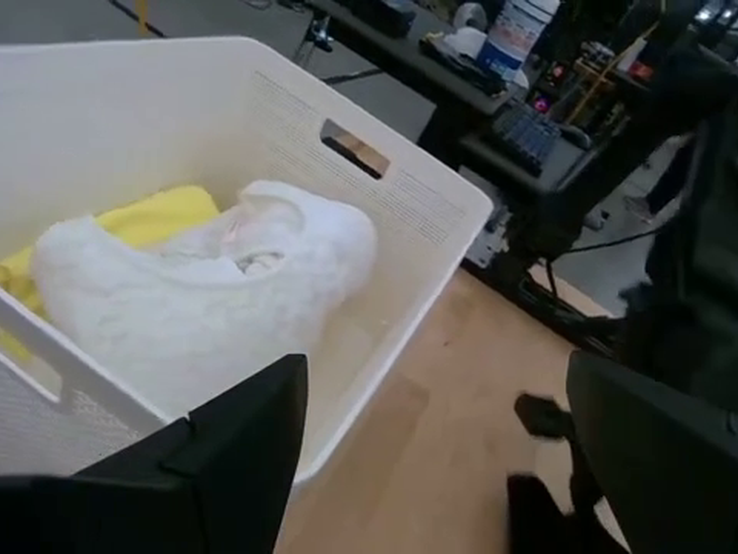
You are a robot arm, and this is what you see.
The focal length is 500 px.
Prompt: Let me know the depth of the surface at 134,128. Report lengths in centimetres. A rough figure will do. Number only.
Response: 43

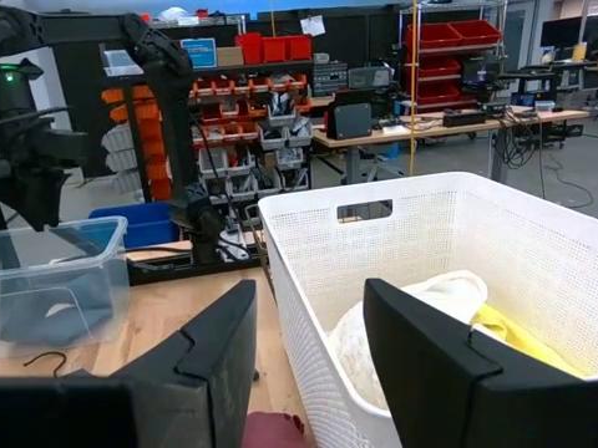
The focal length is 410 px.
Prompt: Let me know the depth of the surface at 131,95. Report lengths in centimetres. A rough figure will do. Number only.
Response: 272

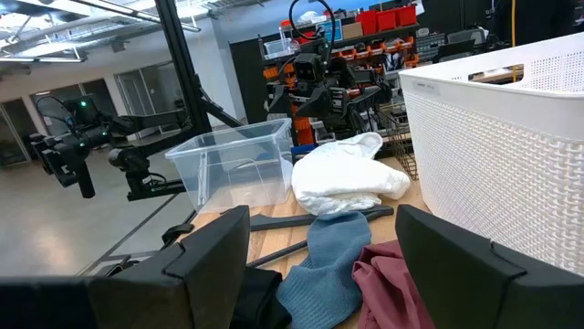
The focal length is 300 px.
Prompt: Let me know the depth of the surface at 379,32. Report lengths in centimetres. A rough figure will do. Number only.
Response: 227

